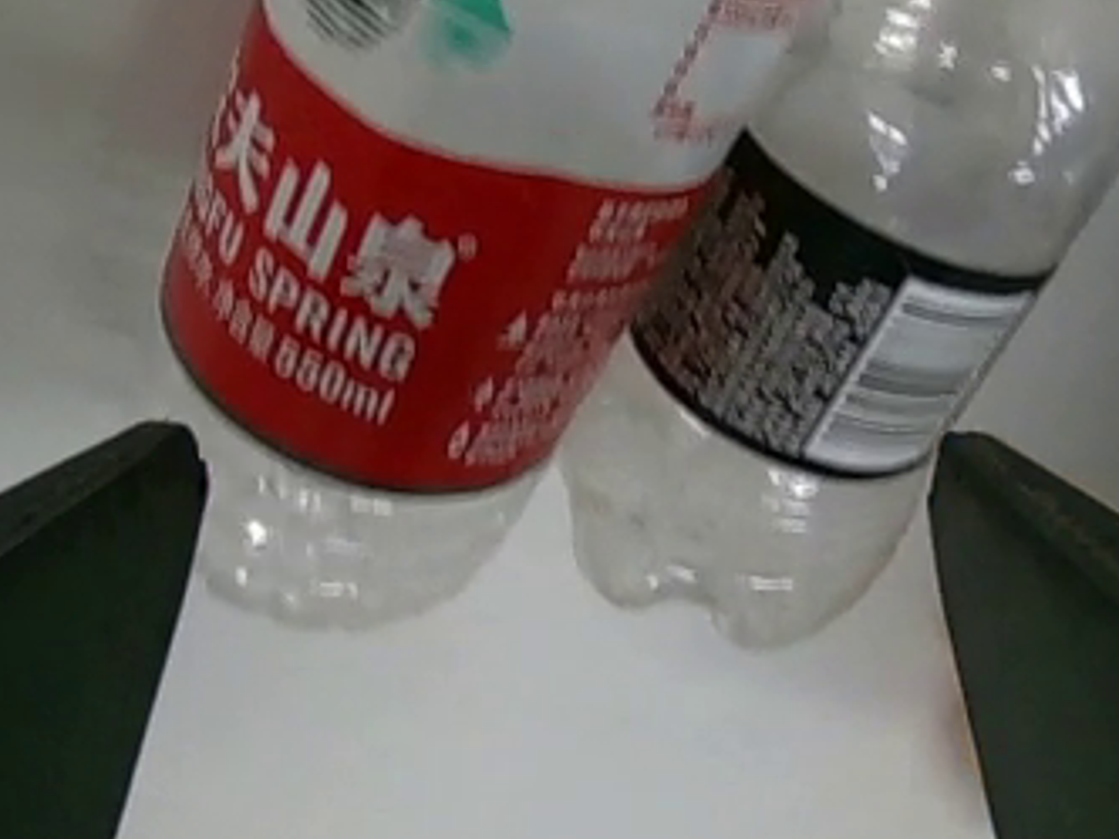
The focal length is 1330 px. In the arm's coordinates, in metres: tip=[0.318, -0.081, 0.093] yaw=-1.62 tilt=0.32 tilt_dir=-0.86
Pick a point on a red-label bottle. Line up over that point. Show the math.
Red-label bottle: pixel (446, 163)
Where the gripper would land: (526, 350)
Gap right in the image: about -0.007 m
Gap up in the image: about 0.028 m
Image right, in the arm's axes = (cos(yaw), sin(yaw)) = (cos(-1.62), sin(-1.62)) = (-0.049, -0.999)
Image up, in the arm's axes = (-sin(yaw), cos(yaw)) = (0.999, -0.049)
Move = gap right * image right + gap up * image up = -0.007 * (-0.049, -0.999) + 0.028 * (0.999, -0.049) = (0.028, 0.006) m
New position = tip + move = (0.318, -0.081) + (0.028, 0.006) = (0.346, -0.075) m
Distance to move = sqrt(0.028^2 + 0.006^2) = 0.029 m
Lined up already (within 0.02 m)? 0.029 >= 0.02, so no
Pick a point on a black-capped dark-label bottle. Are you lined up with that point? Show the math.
Black-capped dark-label bottle: pixel (894, 257)
Where the gripper would land: (526, 350)
Gap right in the image: about 0.050 m
Gap up in the image: about 0.002 m
Image right, in the arm's axes = (cos(yaw), sin(yaw)) = (cos(-1.62), sin(-1.62)) = (-0.049, -0.999)
Image up, in the arm's axes = (-sin(yaw), cos(yaw)) = (0.999, -0.049)
Move = gap right * image right + gap up * image up = 0.050 * (-0.049, -0.999) + 0.002 * (0.999, -0.049) = (0.000, -0.050) m
New position = tip + move = (0.318, -0.081) + (0.000, -0.050) = (0.318, -0.131) m
Distance to move = sqrt(0.000^2 + (-0.050)^2) = 0.050 m
Lined up (within 0.02 m)? 0.050 >= 0.02, so no
